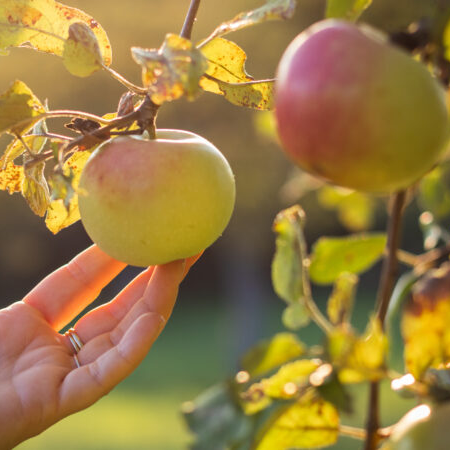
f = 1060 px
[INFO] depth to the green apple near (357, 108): 39.5 cm.
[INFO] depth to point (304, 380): 47.1 cm.
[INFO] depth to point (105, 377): 61.4 cm.
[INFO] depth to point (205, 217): 54.2 cm.
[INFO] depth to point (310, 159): 40.7 cm.
